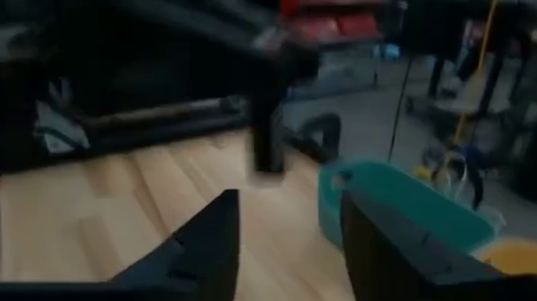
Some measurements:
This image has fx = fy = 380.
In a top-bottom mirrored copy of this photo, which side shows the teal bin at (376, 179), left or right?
right
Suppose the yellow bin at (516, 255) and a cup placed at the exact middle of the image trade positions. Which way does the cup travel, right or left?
right
